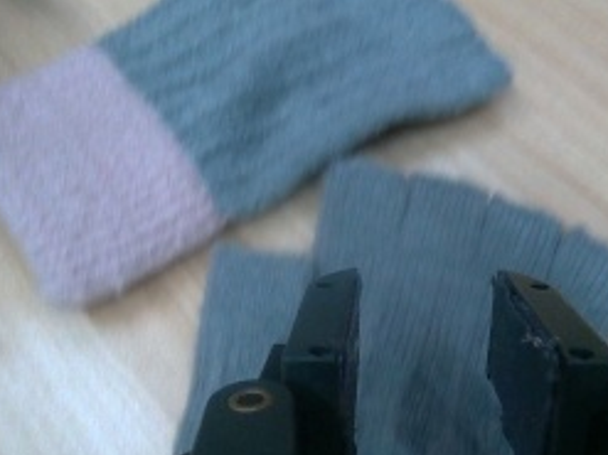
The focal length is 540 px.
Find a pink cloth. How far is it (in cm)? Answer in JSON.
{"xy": [89, 180], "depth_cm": 15.0}
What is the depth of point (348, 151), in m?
0.168
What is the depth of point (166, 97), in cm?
16.4
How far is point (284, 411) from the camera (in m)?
0.066
